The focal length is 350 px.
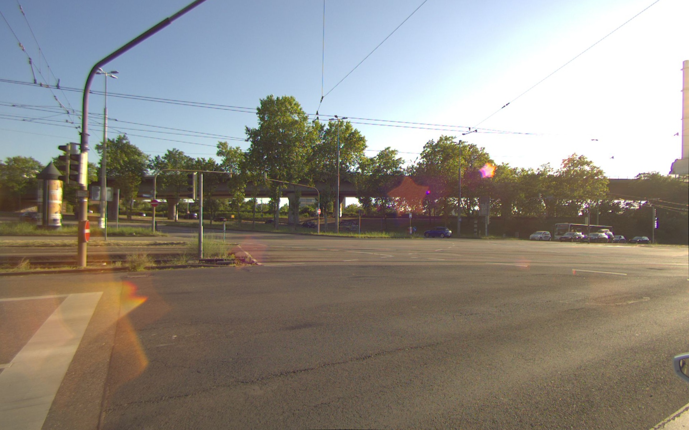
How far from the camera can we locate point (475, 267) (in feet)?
38.7

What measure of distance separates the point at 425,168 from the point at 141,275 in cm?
6723

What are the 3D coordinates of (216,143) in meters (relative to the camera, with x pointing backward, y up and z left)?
(-49.77, 10.09, 18.32)

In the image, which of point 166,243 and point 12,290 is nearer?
point 12,290

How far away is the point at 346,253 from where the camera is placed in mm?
15806

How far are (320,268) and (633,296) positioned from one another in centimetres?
743

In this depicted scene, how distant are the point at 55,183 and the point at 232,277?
28.0 meters

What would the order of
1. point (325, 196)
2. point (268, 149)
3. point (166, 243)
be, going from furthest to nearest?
1. point (325, 196)
2. point (268, 149)
3. point (166, 243)

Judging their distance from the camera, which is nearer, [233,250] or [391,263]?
[391,263]

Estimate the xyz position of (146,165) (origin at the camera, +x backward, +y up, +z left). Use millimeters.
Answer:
(-74750, 10602, 42369)

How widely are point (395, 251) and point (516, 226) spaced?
6131 centimetres

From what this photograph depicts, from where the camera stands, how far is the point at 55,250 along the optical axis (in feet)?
45.4

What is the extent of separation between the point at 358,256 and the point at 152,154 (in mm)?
69660

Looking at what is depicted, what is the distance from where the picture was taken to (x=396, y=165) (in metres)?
72.8

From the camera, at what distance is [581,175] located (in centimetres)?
7910

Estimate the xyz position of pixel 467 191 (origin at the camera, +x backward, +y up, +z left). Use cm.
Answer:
(-6282, 449, -2135)

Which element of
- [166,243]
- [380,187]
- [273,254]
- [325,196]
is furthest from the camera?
[380,187]

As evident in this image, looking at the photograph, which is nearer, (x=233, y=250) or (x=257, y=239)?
(x=233, y=250)

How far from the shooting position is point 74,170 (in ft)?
31.5

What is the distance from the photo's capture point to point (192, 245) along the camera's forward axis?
49.1 ft

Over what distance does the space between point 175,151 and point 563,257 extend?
72.3 metres

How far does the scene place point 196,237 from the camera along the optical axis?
1474cm

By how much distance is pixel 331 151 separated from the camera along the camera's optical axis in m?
51.9
